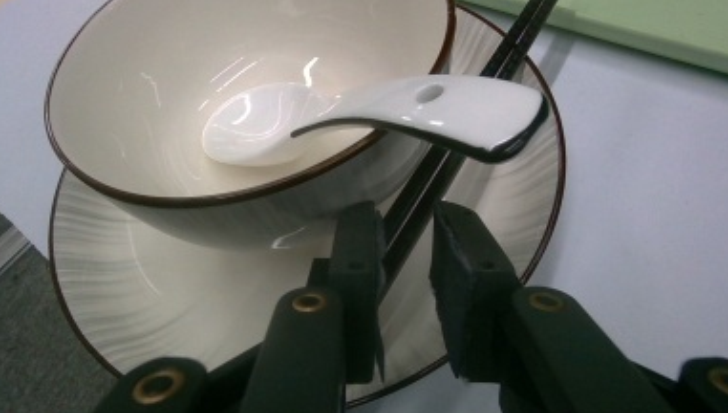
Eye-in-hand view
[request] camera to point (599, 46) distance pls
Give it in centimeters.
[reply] roughly 19.4 centimeters
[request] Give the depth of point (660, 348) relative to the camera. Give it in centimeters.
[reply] roughly 12.7 centimeters
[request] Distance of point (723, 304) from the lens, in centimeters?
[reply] roughly 13.1 centimeters
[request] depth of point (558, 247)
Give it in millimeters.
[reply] roughly 147 millimeters
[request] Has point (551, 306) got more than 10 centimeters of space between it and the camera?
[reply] no
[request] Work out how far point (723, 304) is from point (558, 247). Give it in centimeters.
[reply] roughly 5.1 centimeters
